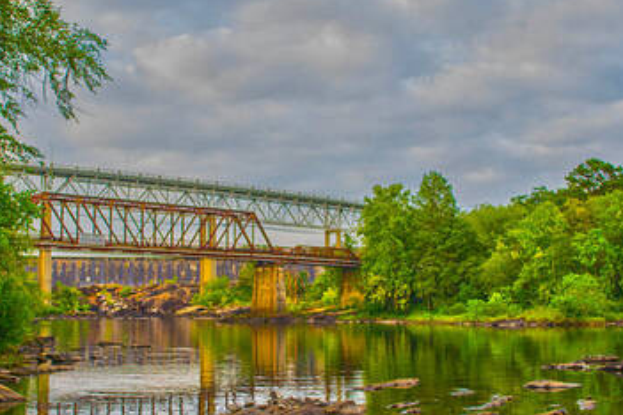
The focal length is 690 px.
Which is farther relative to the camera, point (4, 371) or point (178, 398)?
point (4, 371)

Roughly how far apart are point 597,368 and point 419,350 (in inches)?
648

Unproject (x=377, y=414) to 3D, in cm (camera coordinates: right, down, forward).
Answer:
(201, 635, 2093)

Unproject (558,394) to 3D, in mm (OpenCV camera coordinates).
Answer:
(8563, 6516, 23848)

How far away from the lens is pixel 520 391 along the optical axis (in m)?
25.0

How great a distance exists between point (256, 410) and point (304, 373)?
14.1 meters

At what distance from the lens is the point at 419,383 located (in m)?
28.0

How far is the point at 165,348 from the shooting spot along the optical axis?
56381mm

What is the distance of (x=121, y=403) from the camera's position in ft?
79.4

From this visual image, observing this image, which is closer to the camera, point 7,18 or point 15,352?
point 7,18

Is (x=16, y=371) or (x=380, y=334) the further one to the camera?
(x=380, y=334)

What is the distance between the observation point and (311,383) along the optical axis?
2976 centimetres

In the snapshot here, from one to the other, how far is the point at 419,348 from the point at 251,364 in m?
14.0

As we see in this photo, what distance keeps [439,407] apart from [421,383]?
20.1 ft

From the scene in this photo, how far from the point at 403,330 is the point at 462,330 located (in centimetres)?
705

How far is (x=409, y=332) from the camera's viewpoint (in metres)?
72.1

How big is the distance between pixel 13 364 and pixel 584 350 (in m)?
33.8

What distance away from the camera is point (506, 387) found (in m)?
26.2

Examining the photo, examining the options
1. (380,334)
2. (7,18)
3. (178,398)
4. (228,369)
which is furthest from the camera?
(380,334)

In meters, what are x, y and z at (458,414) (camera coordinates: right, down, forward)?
(4.42, 6.22, 20.55)

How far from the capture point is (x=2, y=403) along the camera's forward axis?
24123 millimetres

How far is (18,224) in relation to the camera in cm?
3204

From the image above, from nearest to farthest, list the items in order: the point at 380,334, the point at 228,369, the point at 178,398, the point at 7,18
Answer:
the point at 178,398 → the point at 7,18 → the point at 228,369 → the point at 380,334
